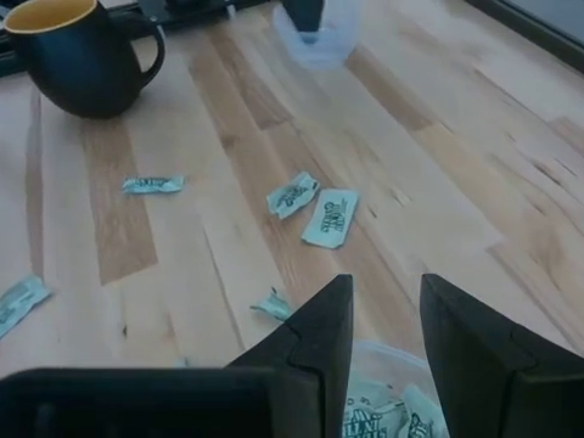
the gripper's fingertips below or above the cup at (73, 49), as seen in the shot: below
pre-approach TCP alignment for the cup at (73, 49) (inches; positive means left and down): [11.2, -3.1]
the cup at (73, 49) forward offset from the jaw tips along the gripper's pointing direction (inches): 12.9
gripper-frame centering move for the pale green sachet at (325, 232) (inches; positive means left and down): [1.2, 2.8]
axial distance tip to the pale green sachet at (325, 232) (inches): 8.5
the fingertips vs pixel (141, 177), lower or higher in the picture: lower
